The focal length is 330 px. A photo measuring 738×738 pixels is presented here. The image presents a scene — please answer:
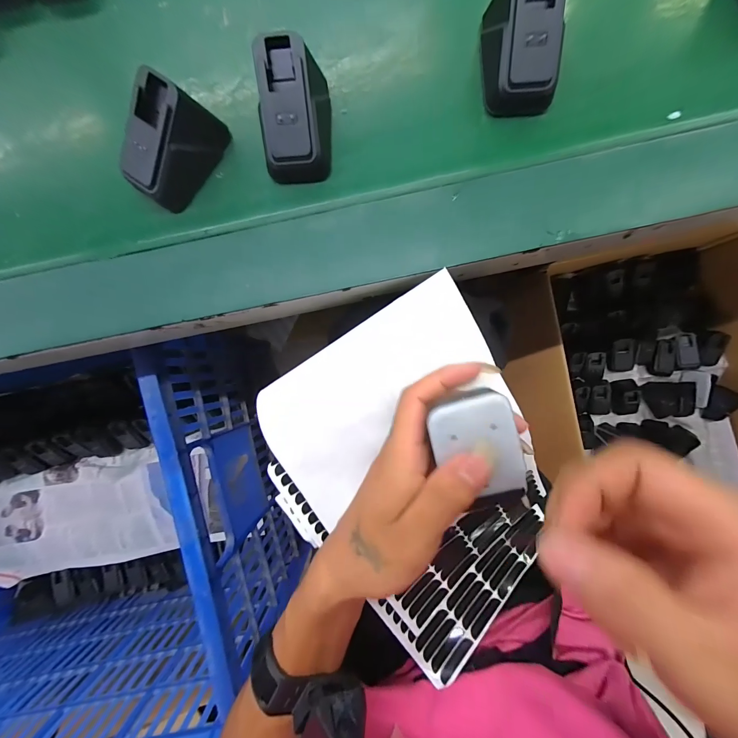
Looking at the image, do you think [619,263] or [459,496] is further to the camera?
[619,263]

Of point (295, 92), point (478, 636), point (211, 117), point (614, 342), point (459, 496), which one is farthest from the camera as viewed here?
point (614, 342)

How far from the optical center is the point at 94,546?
0.576 metres

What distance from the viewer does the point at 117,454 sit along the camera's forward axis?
0.553 m

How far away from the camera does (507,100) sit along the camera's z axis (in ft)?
0.667

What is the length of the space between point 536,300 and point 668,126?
34.2 centimetres

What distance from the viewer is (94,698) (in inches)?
16.32

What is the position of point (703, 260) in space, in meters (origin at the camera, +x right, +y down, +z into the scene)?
(0.623, -0.201, 0.610)

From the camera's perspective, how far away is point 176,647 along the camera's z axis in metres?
0.471

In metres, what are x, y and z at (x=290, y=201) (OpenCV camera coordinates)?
(-0.055, -0.118, 0.231)

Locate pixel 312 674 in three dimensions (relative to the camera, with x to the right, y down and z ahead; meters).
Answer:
(-0.038, 0.204, 0.219)

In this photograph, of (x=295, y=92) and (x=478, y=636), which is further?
(x=478, y=636)

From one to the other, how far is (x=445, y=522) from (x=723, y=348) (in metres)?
0.761

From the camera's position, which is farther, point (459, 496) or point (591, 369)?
point (591, 369)

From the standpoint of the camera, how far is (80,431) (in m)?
0.523

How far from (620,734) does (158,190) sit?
0.450 metres

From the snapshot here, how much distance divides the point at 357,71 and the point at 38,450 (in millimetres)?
701

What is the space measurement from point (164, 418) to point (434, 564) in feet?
0.930

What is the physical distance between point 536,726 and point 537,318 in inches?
19.22

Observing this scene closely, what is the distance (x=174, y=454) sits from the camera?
1.035 feet

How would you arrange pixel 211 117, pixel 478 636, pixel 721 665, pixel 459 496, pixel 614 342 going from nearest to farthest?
pixel 721 665, pixel 459 496, pixel 211 117, pixel 478 636, pixel 614 342

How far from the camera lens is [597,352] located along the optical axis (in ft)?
2.004

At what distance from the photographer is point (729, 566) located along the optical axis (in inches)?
4.34
